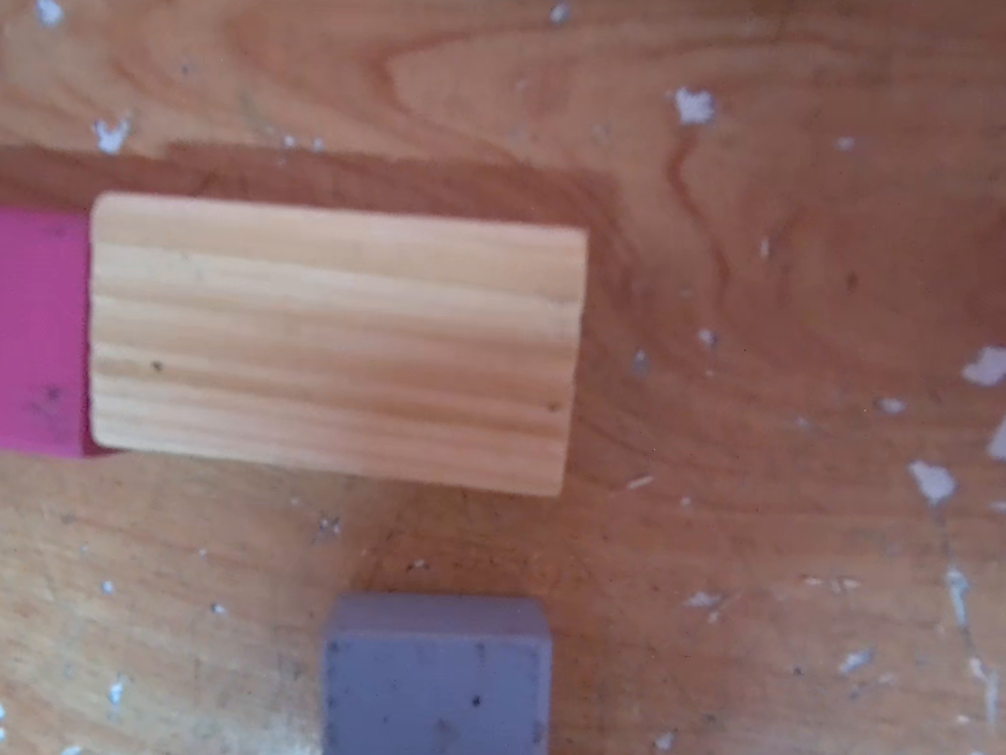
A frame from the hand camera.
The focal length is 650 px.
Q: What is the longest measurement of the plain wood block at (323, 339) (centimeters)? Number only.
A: 6.0
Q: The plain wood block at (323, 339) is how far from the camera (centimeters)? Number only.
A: 7.8
